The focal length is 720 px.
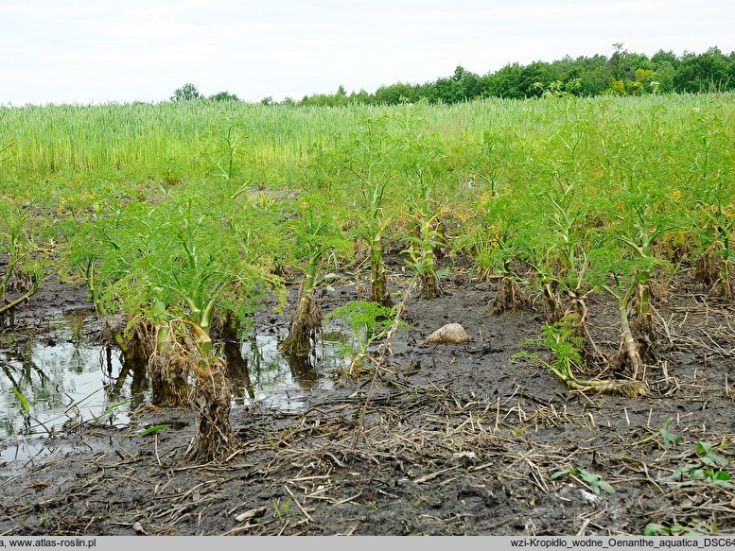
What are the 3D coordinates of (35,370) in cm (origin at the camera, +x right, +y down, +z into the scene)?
(-322, 92, 688)

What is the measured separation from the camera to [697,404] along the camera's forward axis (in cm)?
508

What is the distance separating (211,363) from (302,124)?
55.3 feet

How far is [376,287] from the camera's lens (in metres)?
7.95

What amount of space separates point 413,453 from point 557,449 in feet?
2.84

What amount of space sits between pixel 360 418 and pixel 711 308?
4.43m

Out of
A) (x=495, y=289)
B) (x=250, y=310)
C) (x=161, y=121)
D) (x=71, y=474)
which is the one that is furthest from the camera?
(x=161, y=121)

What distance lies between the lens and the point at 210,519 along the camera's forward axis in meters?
3.74

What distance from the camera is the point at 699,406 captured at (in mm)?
5019

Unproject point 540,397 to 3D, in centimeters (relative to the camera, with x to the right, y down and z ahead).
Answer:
(129, 91, 540)

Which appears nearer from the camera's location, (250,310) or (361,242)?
(250,310)

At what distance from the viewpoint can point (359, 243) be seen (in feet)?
32.1

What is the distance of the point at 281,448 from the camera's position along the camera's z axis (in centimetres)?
463

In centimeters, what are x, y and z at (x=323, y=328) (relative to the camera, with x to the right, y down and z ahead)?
(-49, 59, 805)

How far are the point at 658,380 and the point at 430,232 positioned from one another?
273 cm

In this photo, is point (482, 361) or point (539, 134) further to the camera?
point (539, 134)

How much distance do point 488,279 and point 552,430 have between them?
398cm

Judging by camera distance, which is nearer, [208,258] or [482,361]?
[208,258]

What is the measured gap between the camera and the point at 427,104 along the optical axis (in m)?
26.3

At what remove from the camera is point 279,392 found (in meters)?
6.07

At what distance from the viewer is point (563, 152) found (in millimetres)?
6995

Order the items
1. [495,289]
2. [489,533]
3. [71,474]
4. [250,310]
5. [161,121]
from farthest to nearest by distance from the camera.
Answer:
[161,121] > [495,289] > [250,310] > [71,474] > [489,533]

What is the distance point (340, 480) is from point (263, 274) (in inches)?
74.0
